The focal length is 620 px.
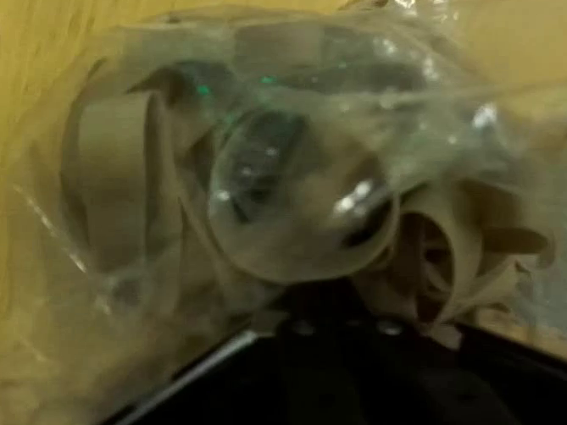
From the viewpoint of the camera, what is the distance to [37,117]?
0.273 meters

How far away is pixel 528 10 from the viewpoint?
11.25 inches

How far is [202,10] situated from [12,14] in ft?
0.270

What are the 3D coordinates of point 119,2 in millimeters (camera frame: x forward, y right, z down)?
(264, -71, -90)

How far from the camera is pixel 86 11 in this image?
26.4cm

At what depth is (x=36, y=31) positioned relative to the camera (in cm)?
26.4

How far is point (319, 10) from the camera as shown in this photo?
27.4 cm

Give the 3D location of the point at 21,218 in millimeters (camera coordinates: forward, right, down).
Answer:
(289, -127, 2)

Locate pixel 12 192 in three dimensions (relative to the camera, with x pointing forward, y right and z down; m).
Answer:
(0.284, -0.129, -0.010)

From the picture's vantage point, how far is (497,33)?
28.7 cm

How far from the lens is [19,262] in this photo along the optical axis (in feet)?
0.981

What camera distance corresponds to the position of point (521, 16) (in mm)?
286

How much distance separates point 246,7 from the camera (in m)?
0.270
